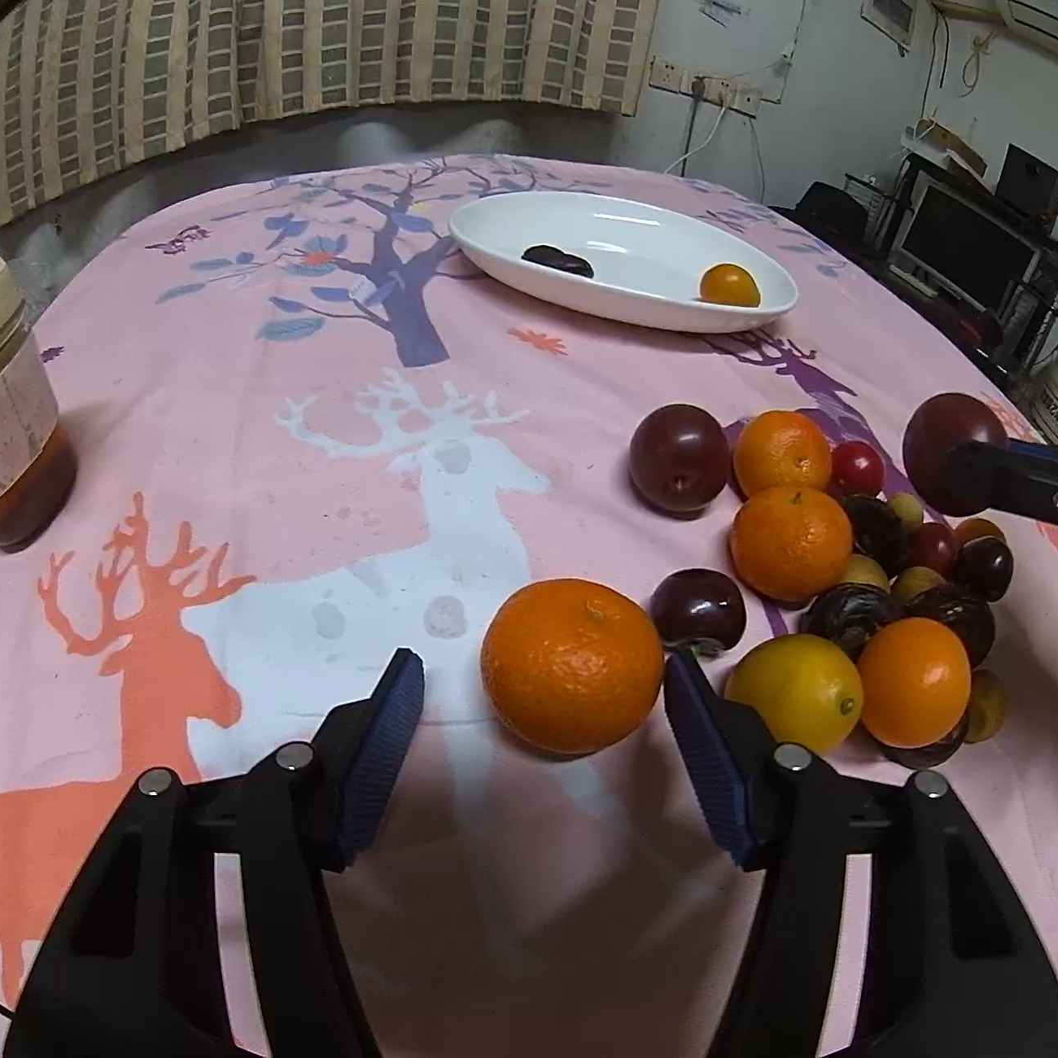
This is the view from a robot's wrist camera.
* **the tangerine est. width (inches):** 1.7
